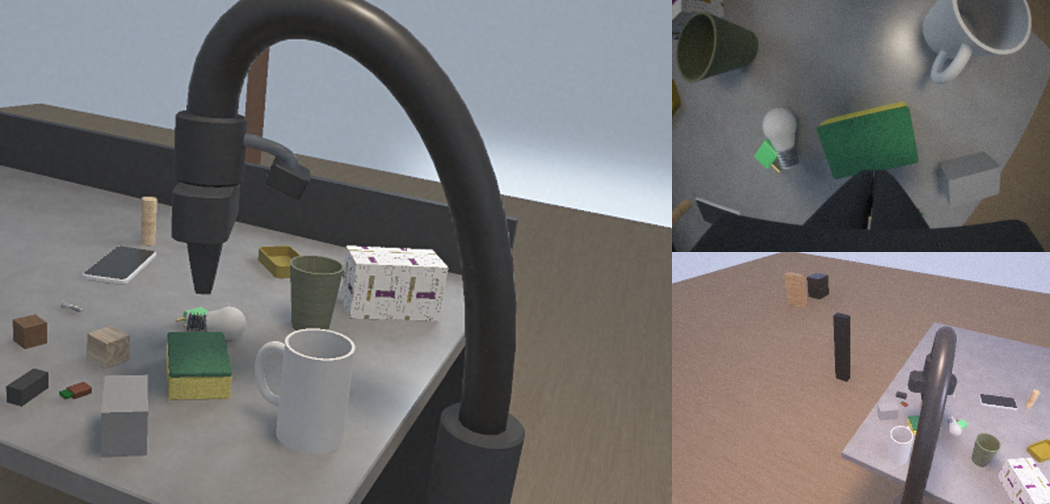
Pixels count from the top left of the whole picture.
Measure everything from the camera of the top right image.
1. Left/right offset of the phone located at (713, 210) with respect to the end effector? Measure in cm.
Left by 35 cm
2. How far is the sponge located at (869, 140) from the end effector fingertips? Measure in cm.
8 cm
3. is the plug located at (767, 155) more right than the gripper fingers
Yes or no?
No
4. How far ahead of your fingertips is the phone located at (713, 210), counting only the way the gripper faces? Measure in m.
0.09 m
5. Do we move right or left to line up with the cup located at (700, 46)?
Left
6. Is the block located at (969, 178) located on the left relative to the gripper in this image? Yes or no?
No
